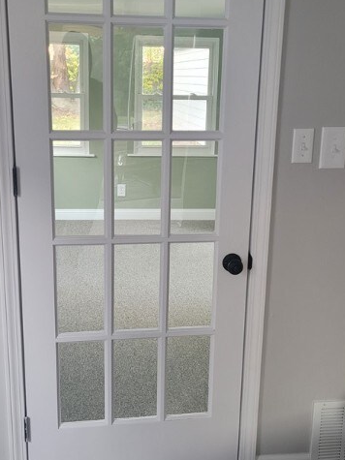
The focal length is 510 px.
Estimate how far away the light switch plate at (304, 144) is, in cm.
170.3
